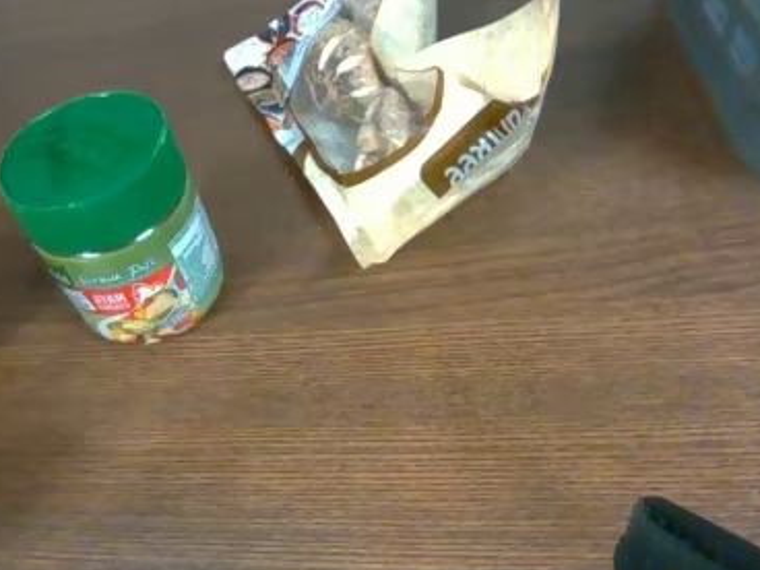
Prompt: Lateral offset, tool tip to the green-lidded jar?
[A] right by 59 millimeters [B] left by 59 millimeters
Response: B

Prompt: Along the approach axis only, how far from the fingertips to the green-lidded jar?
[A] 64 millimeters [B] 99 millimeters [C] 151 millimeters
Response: C

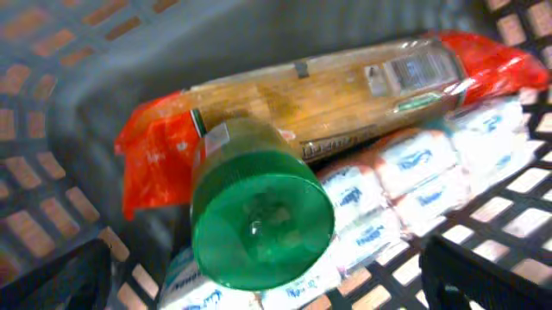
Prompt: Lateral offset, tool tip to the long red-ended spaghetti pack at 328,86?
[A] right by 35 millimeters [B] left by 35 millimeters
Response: A

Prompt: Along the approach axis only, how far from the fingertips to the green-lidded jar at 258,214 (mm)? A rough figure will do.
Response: 12 millimeters

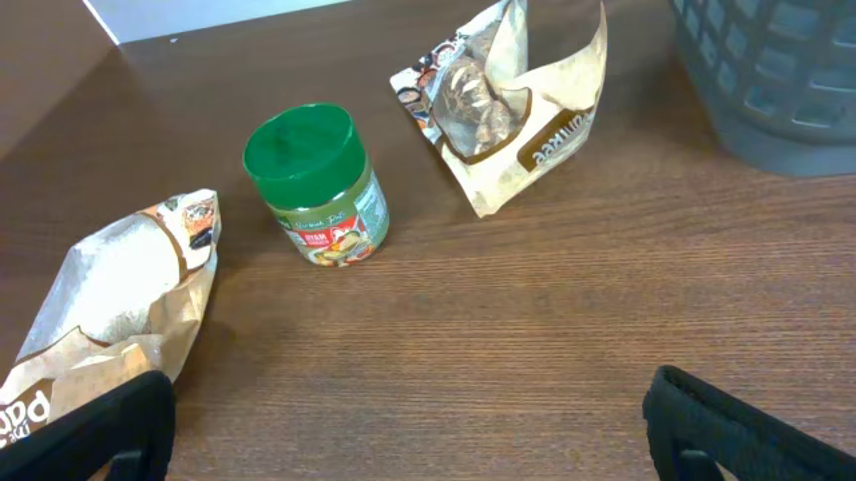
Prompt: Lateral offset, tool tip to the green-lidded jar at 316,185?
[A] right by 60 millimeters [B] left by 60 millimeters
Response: B

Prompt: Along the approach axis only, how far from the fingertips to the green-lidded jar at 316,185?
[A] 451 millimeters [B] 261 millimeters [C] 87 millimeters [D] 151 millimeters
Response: D

